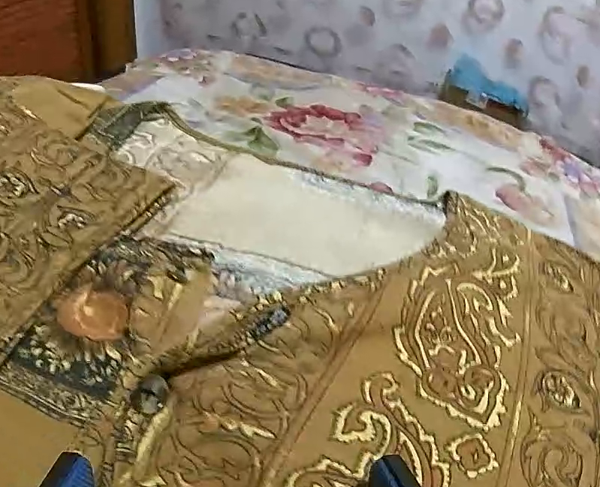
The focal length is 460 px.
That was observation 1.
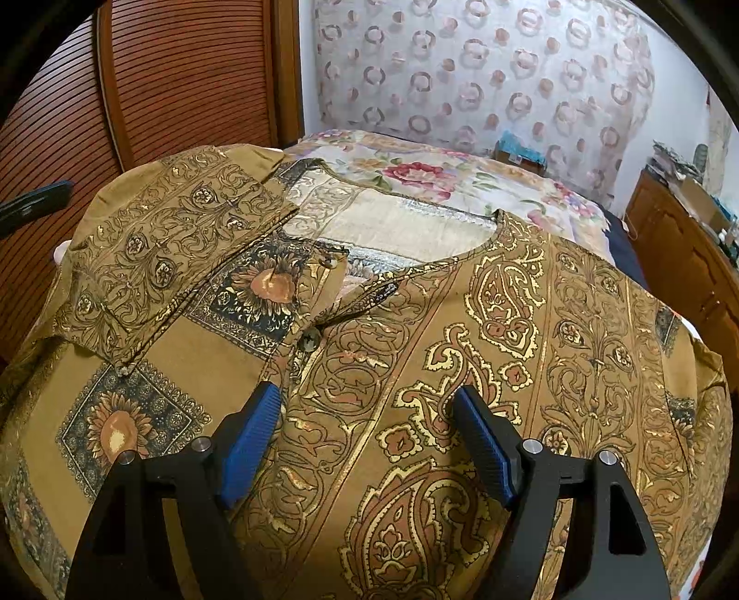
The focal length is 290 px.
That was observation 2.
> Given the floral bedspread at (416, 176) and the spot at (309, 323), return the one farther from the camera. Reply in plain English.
It's the floral bedspread at (416, 176).
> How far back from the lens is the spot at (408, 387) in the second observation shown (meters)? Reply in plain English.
Maybe 0.113 metres.
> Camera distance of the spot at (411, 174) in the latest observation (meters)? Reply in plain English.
Approximately 0.821 metres.
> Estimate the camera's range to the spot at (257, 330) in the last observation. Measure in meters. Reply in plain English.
I'd estimate 0.130 metres.
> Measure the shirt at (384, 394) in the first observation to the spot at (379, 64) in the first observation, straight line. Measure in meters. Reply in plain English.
1.814 metres or so.
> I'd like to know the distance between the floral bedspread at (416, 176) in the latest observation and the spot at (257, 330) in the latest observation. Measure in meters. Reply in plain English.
They're about 0.823 metres apart.
